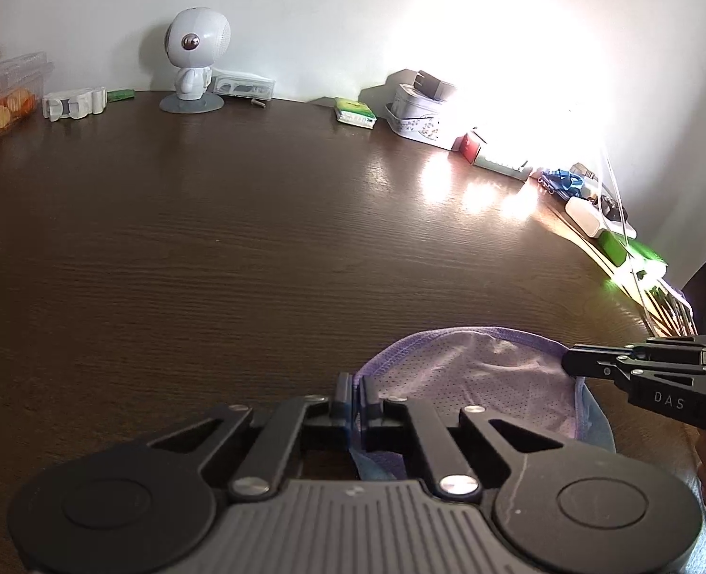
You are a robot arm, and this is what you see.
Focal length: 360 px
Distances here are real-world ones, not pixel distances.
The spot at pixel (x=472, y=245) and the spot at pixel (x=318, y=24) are 366 mm apart.
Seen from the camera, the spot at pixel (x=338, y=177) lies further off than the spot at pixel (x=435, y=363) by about 136 mm.
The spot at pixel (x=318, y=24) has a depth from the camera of 392 mm.
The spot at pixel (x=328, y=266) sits 233 mm from the camera.
